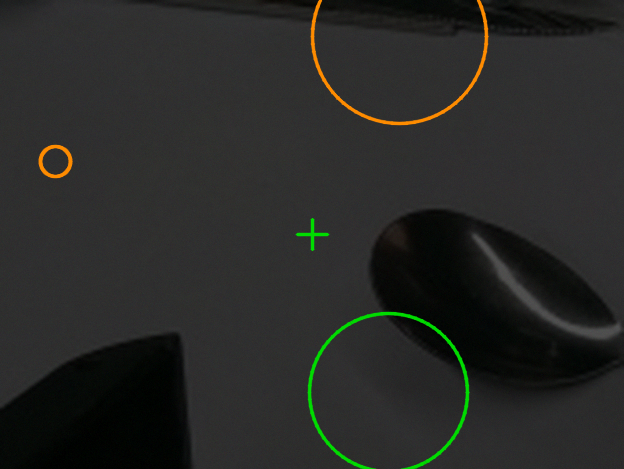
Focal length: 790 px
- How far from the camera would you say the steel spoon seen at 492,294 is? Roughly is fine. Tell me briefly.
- The estimated depth of the steel spoon seen at 492,294 from the camera is 14 cm.
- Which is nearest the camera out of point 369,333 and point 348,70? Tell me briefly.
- Checking point 369,333 against point 348,70, the one with less depth is point 369,333.
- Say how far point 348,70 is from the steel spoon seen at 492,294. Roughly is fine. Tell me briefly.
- The distance from point 348,70 to the steel spoon seen at 492,294 is 11 cm.
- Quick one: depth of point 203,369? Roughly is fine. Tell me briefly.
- In camera coordinates, point 203,369 has a depth of 17 cm.
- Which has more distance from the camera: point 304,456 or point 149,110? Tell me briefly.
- Between point 149,110 and point 304,456, the greater distance from the camera belongs to point 149,110.
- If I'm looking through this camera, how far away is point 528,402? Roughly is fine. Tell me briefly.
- Relative to the camera, point 528,402 sits at a depth of 14 cm.
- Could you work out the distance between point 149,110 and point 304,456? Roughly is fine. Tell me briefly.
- Measured point to point, point 149,110 and point 304,456 are 13 cm apart.
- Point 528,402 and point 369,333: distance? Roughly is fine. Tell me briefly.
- Measured point to point, point 528,402 and point 369,333 are 4 cm apart.
